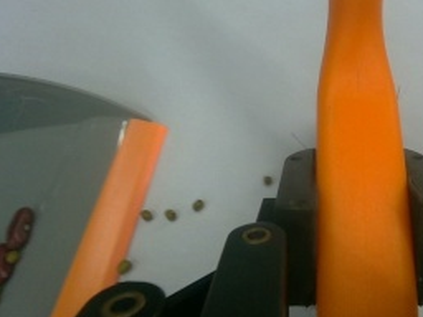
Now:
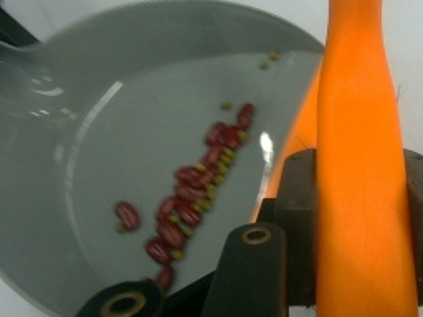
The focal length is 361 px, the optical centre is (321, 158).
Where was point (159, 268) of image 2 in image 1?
out of view
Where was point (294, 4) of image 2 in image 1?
[70, 64]
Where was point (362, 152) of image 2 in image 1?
moved
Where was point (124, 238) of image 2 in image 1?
out of view
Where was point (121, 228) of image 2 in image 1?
out of view
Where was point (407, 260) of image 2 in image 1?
moved
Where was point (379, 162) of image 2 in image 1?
moved
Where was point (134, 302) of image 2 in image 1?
on the gripper
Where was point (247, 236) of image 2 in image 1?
on the gripper
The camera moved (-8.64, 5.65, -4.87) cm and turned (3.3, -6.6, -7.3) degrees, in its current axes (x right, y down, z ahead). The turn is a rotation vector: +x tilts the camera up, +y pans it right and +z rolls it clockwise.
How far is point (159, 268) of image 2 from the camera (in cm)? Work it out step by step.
Match in image 1: out of view, so can't triangulate
Depth by eye ≈ 17.0 cm
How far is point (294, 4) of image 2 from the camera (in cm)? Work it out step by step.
Match in image 1: (70, 64)
Lens distortion: small
Corrected for the turn = (70, 64) rotated by (-3.3, 6.6, 7.3) degrees = (142, 65)
Parallax in x = 142 − 294 = -152 px
Pixels from centre = 142 − 321 = -179 px
Depth = (focal length × move right − pixels from centre × move ahead) ÷ parallax = (361 × (-8.64) − (-179) × (-4.87)) ÷ (-152) = (-3119.04 − 871.73) ÷ (-152) = -3990.77 ÷ (-152) = 26.3 cm
